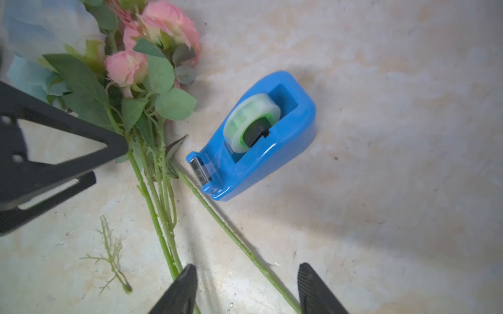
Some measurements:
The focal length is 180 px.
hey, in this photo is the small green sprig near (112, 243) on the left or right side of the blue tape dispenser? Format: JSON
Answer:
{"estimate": "left"}
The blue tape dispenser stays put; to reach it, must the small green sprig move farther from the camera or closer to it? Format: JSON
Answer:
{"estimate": "closer"}
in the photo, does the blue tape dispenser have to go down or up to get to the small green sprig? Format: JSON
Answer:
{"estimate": "down"}
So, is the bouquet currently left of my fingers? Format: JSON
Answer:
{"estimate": true}
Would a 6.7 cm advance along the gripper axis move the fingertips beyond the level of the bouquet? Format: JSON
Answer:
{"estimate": false}
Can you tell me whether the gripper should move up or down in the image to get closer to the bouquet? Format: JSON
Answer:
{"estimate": "up"}
